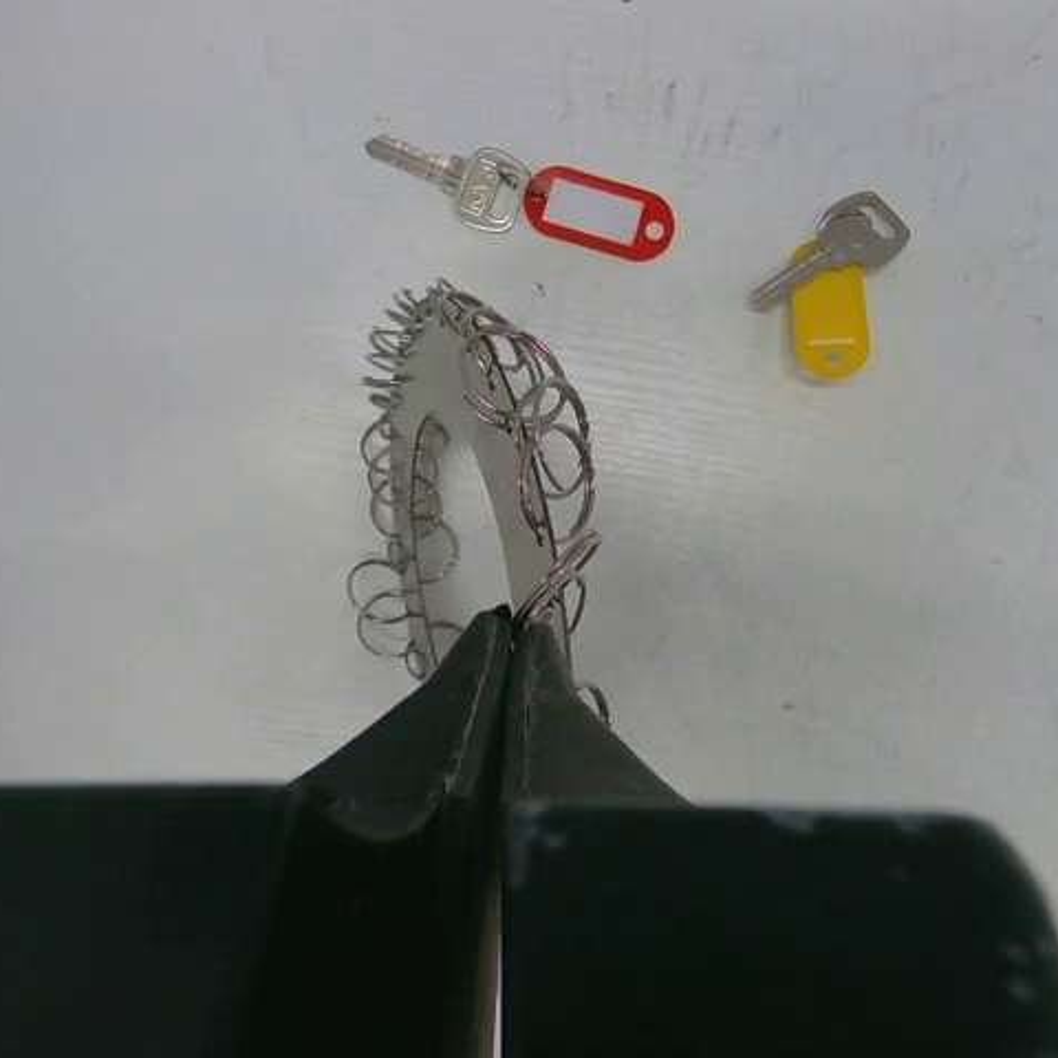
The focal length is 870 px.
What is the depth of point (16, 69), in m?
0.278
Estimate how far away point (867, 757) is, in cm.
28.5
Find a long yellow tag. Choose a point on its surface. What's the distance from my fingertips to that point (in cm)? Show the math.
Where the fingertips would meet: pixel (515, 638), depth ≈ 14.9 cm
Long yellow tag: pixel (829, 340), depth ≈ 26.3 cm
Forward = object depth − fingertip depth = 26.3 − 14.9 = 11.4 cm
Right of the fingertips ≈ 9.2 cm
Down from the fingertips ≈ -7.7 cm
Straight-line distance = √(forward² + right² + down²) = √(11.4² + 9.2² + (-7.7)²) = 16.5 cm
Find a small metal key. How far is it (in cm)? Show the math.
Position in the image: (477, 177)
Opposite edges: (380, 136), (518, 205)
Span in pixels = √((518 − 380)² + (205 − 136)²) = 154 px
Physical span ≈ 5.0 cm
Distance = focal length × physical span ÷ span in pixels = 870 × 5.0 ÷ 154 = 28.2 cm
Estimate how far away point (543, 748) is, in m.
0.089
